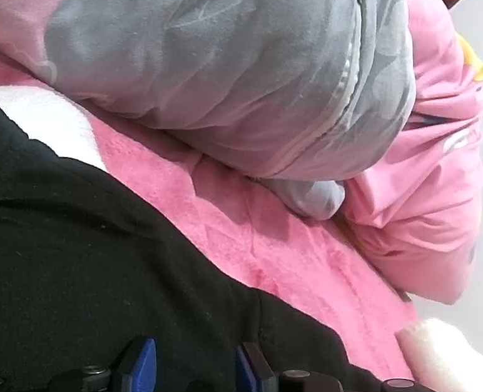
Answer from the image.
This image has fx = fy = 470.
Query: What is the direct line distance between the spot at pixel (158,81) and the spot at pixel (252,257) (cm)?
Result: 11.3 cm
Query: Who's closer to the camera, the spot at pixel (158,81) or the spot at pixel (389,338)?
Result: The spot at pixel (158,81)
Query: how much further is the spot at pixel (252,257) than the spot at pixel (123,259) from the cam
Give it in cm.
Result: 10.6 cm
Query: Work out whether the spot at pixel (166,363) or the spot at pixel (469,117) is the more distant one.
Result: The spot at pixel (469,117)
Query: The spot at pixel (123,259) from the spot at pixel (166,363), distance (cm)?
Result: 4.1 cm
Query: Can you measure the spot at pixel (196,27) to the spot at pixel (469,117) (cm)?
Result: 39.9 cm
Query: Checking: how far is the spot at pixel (196,27) from my camera right now (cm)?
Result: 21.3 cm
